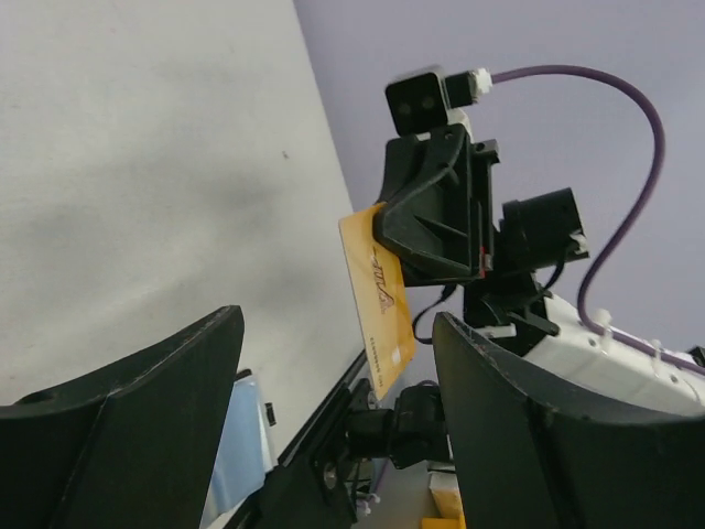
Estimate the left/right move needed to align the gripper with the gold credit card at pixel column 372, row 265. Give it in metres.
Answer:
right: 0.015 metres
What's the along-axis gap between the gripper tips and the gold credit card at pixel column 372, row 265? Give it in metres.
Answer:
approx. 0.047 metres
